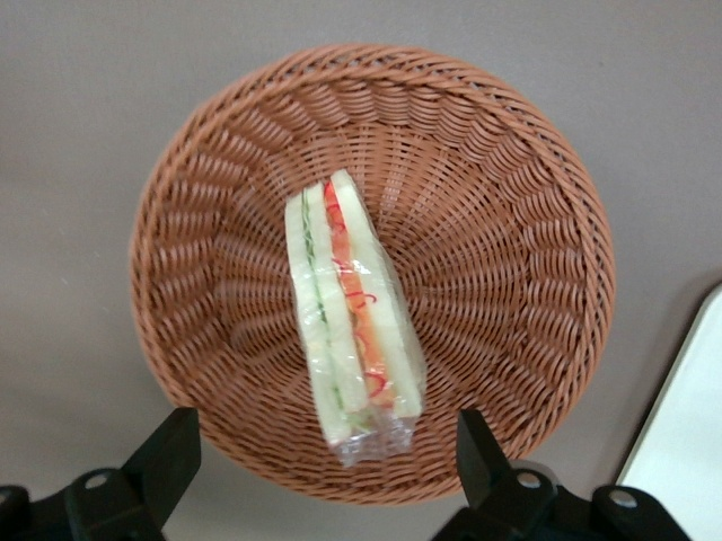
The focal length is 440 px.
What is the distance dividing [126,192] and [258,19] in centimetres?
14.9

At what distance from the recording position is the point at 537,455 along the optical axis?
349 millimetres

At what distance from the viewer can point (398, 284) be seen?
0.854ft

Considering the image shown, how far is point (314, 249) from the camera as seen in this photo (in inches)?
9.70

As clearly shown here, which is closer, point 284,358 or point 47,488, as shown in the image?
point 284,358

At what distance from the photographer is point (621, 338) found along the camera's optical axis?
0.32 m

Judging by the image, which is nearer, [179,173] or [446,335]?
[179,173]

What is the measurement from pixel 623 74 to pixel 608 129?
3.2 centimetres

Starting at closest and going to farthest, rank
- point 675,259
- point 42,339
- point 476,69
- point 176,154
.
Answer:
point 476,69
point 176,154
point 675,259
point 42,339

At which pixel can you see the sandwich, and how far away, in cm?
(350, 322), 22.1 cm

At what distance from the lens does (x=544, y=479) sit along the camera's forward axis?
0.10 m

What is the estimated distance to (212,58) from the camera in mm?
283

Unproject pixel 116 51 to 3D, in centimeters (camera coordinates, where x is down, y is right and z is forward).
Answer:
(-14.8, -16.2, 28.5)

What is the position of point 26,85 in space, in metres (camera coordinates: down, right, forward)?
(-0.129, -0.227, 0.294)

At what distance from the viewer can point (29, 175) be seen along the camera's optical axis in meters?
0.31

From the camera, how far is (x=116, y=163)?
0.30m

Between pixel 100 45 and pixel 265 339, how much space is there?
8.82 inches

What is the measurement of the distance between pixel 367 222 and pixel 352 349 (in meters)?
0.07
